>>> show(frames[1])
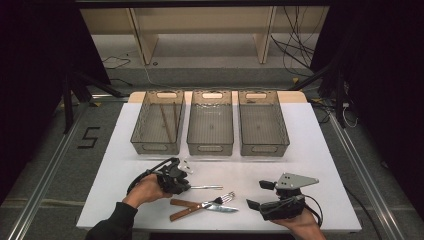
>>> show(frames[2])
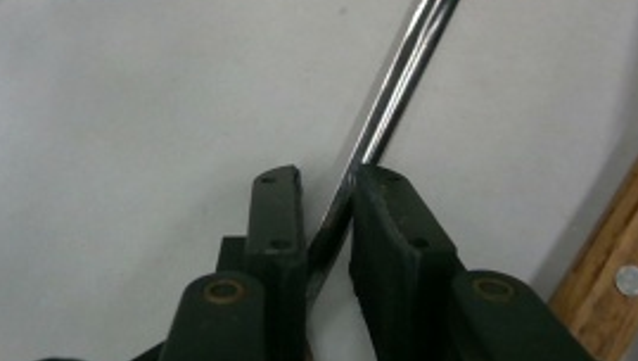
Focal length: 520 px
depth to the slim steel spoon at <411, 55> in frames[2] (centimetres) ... 11.7
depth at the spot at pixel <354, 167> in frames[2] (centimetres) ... 11.4
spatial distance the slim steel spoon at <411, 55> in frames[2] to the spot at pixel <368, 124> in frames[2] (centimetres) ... 1.9
